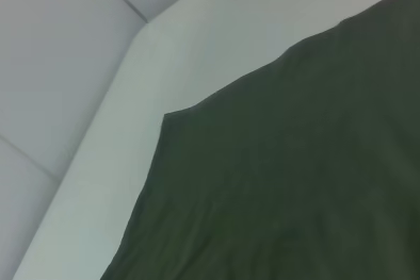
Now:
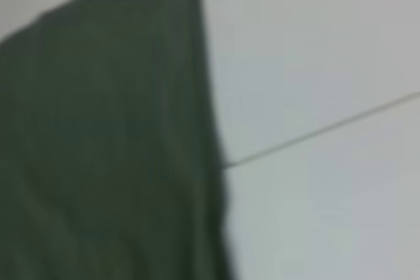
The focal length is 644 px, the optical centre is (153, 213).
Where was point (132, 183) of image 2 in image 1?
out of view
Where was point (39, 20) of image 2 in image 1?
out of view
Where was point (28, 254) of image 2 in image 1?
[392, 214]
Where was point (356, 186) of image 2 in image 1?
out of view
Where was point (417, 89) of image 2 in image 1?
out of view
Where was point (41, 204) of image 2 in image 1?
[410, 165]
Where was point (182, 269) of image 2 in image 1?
out of view
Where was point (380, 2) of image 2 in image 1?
out of view
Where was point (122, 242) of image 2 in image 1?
out of view
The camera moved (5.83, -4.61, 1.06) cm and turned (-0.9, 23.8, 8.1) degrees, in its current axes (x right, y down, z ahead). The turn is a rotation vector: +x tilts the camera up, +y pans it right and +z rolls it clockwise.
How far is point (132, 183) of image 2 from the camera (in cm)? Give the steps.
Match in image 1: out of view, so can't triangulate
Depth by eye ≈ 43.7 cm
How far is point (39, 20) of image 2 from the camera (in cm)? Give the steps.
Match in image 1: out of view, so can't triangulate
Depth by eye ≈ 62.7 cm
